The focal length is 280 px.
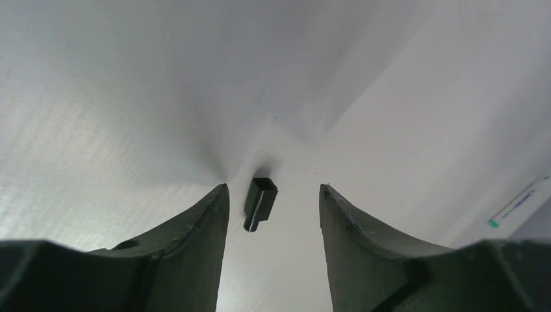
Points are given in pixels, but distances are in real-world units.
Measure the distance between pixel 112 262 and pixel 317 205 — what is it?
172mm

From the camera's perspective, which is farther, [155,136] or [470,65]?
[470,65]

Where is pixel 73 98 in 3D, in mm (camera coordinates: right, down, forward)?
(-77, -22, 104)

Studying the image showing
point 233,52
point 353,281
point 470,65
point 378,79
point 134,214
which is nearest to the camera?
point 353,281

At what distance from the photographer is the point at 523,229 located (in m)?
0.549

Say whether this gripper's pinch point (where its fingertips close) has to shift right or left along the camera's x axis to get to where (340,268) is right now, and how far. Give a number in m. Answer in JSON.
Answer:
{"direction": "right", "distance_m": 0.024}

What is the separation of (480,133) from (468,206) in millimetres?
128

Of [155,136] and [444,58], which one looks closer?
[155,136]

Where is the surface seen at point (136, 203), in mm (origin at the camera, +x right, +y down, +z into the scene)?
(-70, 23, 139)

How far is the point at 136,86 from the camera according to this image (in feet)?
0.367

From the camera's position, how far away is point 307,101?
0.501ft

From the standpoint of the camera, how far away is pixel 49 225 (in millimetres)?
125

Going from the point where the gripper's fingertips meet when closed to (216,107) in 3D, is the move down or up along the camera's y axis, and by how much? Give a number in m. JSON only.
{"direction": "up", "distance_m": 0.041}

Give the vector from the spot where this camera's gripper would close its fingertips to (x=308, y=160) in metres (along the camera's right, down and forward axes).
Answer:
(0.021, -0.016, 0.028)

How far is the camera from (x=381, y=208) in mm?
251

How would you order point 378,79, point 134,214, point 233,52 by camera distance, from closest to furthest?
point 233,52 < point 134,214 < point 378,79

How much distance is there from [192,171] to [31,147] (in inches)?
2.53

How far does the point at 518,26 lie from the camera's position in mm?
202

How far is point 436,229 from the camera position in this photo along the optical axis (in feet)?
1.111

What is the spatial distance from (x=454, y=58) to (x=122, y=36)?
0.200 meters

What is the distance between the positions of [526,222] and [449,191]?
1.339 feet

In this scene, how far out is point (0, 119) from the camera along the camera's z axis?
0.098 m

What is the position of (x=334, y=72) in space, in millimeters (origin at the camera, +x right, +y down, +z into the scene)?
(31, -46, 151)

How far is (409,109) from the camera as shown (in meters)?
0.196

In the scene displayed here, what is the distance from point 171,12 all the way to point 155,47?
0.015 m

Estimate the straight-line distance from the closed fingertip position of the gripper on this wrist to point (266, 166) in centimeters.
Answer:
2.0

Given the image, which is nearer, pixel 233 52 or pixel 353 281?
pixel 353 281
